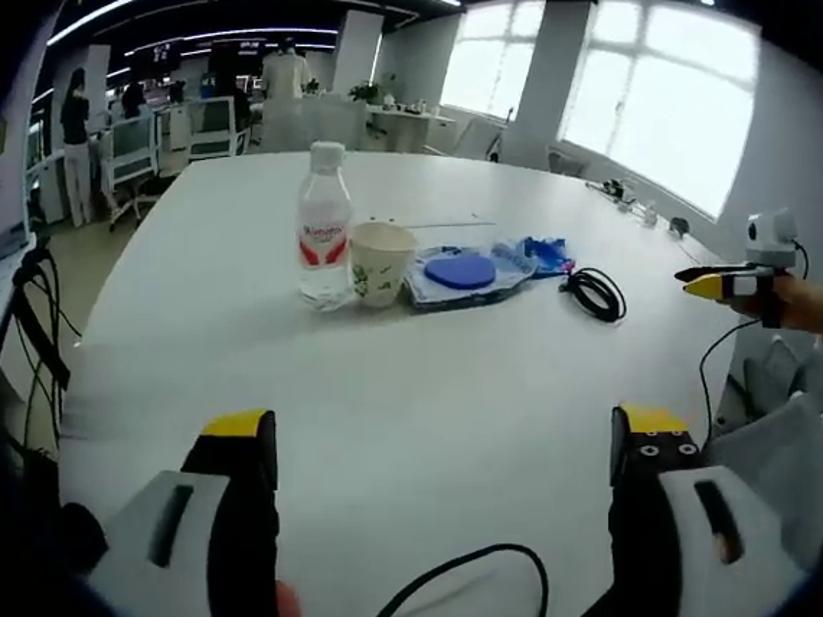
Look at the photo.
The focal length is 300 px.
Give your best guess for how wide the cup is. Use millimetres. 62 millimetres
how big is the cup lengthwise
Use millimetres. 95 millimetres
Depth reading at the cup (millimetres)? 301 millimetres
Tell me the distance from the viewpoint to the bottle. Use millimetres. 253 millimetres
